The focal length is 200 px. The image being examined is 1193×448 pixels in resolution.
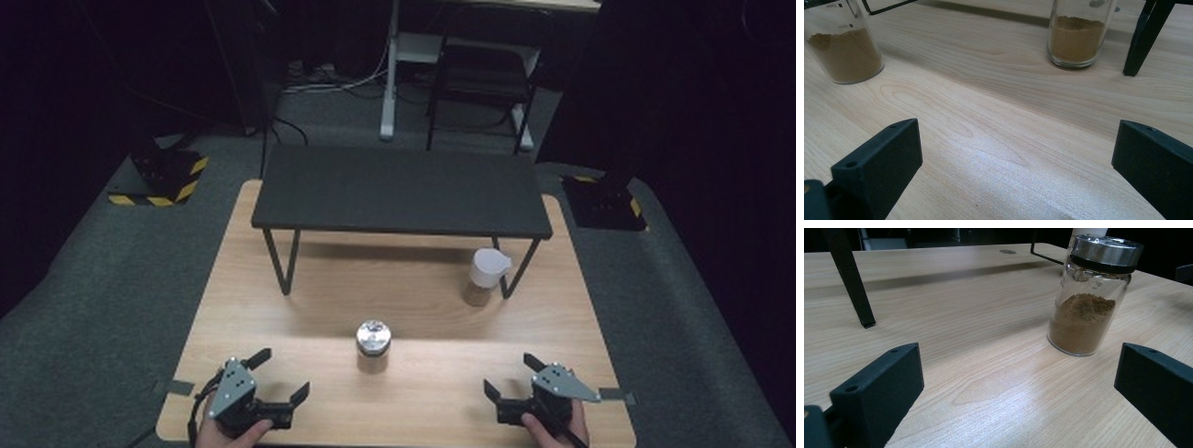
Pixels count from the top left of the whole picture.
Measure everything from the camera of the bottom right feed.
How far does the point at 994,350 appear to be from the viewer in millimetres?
245

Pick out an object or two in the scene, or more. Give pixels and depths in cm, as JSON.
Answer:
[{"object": "spice jar", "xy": [1087, 297], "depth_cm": 21.3}]

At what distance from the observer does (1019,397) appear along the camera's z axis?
0.187m

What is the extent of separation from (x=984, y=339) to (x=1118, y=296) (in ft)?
0.532

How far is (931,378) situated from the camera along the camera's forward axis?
0.197m

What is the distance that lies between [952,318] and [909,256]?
1.194 feet

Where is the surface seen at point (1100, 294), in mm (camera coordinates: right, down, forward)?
(106, -46, 209)

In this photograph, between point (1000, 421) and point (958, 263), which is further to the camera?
point (958, 263)

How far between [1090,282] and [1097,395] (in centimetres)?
11.6

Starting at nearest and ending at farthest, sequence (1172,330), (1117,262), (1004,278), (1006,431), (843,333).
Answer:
1. (1006,431)
2. (1117,262)
3. (843,333)
4. (1172,330)
5. (1004,278)

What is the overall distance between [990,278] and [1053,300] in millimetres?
162

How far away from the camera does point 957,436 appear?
0.150 meters

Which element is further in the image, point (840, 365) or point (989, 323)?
point (989, 323)

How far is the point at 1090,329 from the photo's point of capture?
22.7 centimetres

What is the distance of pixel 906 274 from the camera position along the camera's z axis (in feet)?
1.435

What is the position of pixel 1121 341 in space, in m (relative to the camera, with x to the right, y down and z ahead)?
(0.184, 0.004, 0.296)

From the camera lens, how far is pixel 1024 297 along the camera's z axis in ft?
1.315

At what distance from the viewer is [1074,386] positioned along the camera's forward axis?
20.7 cm
